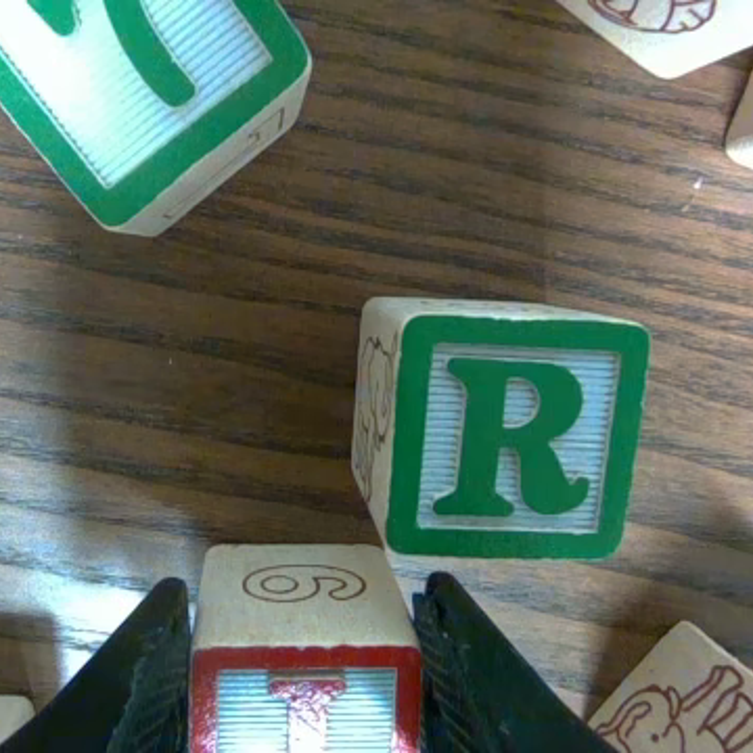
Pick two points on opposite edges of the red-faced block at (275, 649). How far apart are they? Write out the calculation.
Physical size ≈ 2.6 cm
Opposite edges: (193, 649), (419, 649)
Size in the image = 419 - 193 = 226 px
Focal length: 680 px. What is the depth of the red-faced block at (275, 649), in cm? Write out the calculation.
Distance = focal length * physical size / size in the image = 680 * 2.6 / 226 = 7.8 cm
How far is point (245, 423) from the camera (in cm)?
11.0
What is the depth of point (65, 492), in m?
0.110
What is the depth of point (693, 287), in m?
0.109
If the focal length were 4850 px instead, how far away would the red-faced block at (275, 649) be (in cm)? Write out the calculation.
Distance = focal length * physical size / size in the image = 4850 * 2.6 / 226 = 55.8 cm
